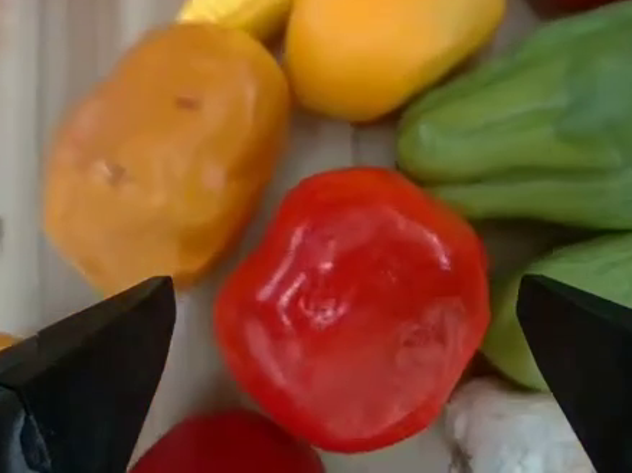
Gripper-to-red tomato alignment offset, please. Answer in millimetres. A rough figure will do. Before approaching the red tomato, the arm must first move 1 millimeter right and 3 millimeters down.
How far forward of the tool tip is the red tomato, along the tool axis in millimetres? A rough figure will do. Projected onto the approach axis, the distance from the fingertips to the red tomato comes to 6 millimeters.
